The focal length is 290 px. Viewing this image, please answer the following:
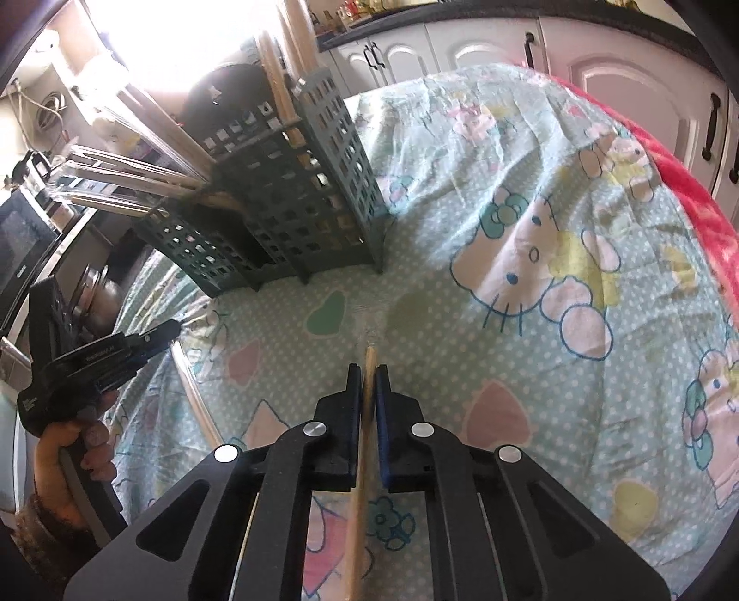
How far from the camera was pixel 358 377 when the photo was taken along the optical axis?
0.112 meters

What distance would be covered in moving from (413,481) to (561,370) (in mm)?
89

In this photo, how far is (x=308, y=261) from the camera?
0.194m

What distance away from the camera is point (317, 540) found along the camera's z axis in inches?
4.00

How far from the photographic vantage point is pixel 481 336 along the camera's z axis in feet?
0.433

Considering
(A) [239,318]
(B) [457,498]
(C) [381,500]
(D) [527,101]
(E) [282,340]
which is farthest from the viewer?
(D) [527,101]

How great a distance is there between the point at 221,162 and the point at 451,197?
0.516 ft

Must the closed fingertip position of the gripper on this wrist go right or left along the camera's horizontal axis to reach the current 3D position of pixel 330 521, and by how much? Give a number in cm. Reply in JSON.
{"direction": "left", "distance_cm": 1.9}

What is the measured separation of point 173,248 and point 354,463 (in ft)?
0.705

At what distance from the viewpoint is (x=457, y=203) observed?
0.619ft

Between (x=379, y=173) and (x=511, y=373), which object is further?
(x=379, y=173)

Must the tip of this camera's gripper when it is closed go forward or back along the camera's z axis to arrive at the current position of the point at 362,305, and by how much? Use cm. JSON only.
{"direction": "forward", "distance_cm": 4.1}

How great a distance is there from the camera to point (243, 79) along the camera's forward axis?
0.137 metres

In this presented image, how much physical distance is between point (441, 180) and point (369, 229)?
8.9cm

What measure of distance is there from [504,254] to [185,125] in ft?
0.848

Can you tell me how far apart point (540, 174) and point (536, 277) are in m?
0.102

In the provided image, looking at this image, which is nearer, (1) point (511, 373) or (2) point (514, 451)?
(2) point (514, 451)

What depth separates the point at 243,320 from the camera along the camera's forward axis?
0.205 meters

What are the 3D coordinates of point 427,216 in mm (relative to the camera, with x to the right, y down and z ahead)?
(42, -62, 192)

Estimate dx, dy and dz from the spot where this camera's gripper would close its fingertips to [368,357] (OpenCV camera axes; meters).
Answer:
(0.000, -0.009, 0.014)

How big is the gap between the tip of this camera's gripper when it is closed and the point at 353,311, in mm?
53

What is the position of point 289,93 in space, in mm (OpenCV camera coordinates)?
(-50, -136, 141)

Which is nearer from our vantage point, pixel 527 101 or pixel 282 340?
pixel 282 340

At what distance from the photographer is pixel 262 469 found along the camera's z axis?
66 millimetres

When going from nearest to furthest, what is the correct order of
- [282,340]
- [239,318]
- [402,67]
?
1. [282,340]
2. [239,318]
3. [402,67]

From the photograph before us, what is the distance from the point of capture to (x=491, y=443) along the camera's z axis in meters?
0.103

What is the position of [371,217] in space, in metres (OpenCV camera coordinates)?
(0.003, -0.055, 0.177)
